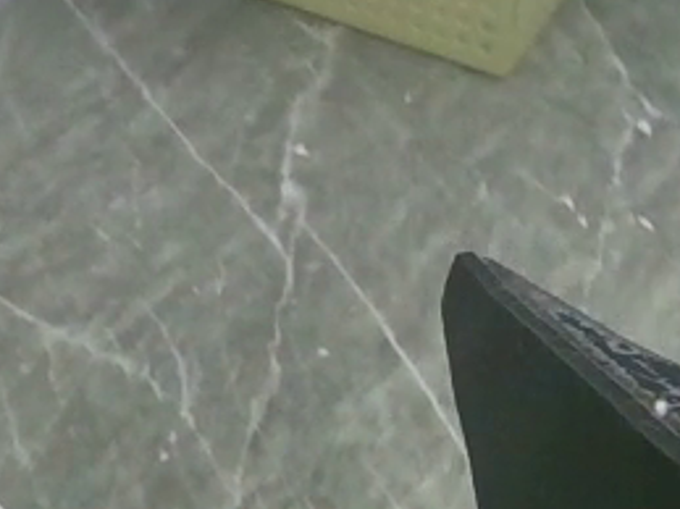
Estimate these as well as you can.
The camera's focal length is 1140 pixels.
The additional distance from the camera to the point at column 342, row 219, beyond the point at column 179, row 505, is 4.4 inches.
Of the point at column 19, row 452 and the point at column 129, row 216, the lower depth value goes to the point at column 19, row 452.
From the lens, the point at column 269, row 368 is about 21.8 inches away.
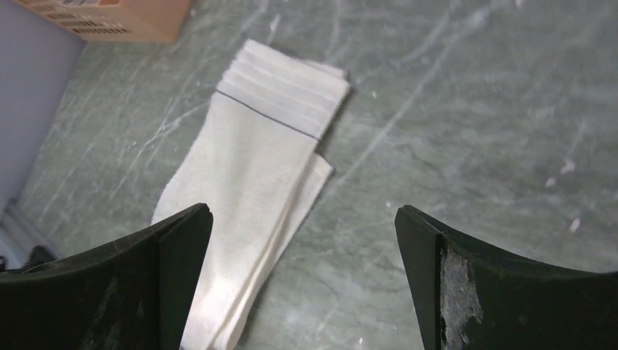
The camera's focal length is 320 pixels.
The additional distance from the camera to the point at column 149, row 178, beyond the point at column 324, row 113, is 5.0 inches.
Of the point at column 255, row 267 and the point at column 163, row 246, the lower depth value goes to the point at column 163, row 246.
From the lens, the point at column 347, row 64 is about 13.0 inches away.
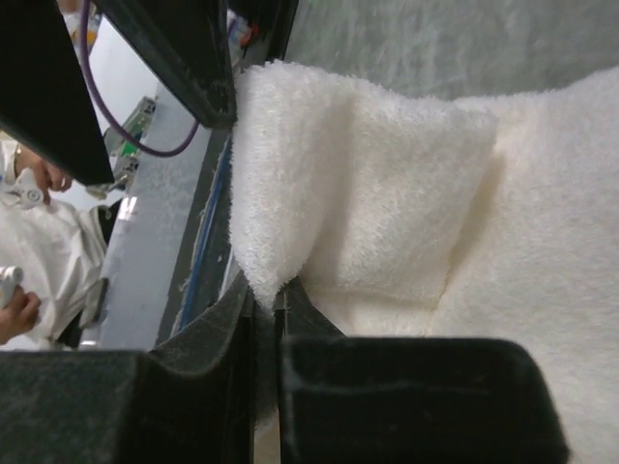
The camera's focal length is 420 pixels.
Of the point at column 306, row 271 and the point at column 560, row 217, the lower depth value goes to the point at column 560, row 217.
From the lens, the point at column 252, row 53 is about 15.6 inches away.
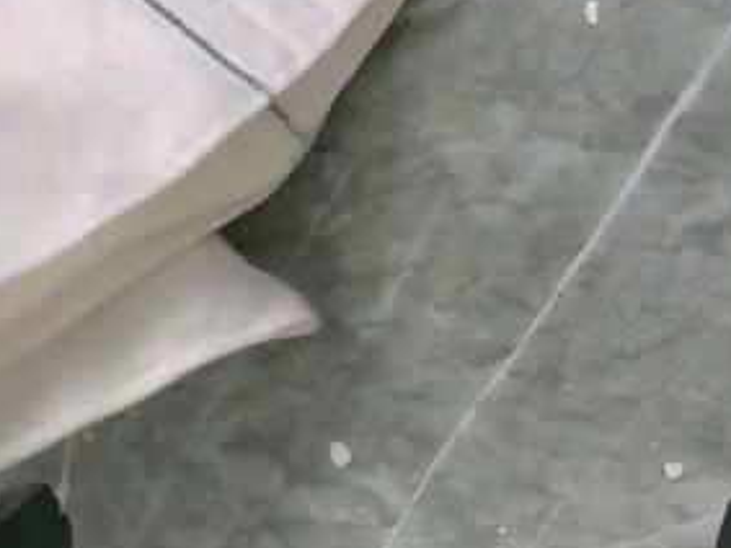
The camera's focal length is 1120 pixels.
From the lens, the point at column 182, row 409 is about 13.6 inches away.
